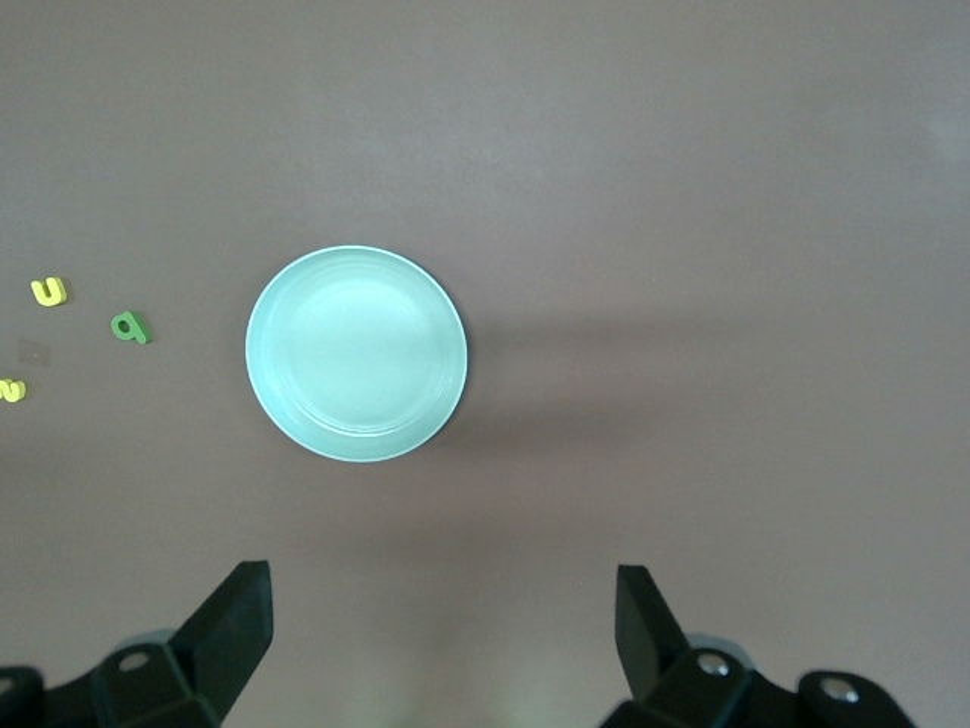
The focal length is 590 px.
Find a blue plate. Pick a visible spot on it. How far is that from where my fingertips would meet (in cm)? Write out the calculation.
Where the fingertips would meet: pixel (450, 580), depth: about 16.4 cm
Blue plate: pixel (355, 337), depth: about 54.1 cm
Forward = object depth - fingertip depth = 54.1 - 16.4 = 37.7 cm
Right of the fingertips: about -11.2 cm
Down from the fingertips: about -8.6 cm
Straight-line distance = sqrt(forward^2 + right^2 + down^2) = sqrt(37.7^2 + (-11.2)^2 + (-8.6)^2) = 40.3 cm
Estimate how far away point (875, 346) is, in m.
0.546
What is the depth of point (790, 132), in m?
0.505
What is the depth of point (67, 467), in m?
0.575
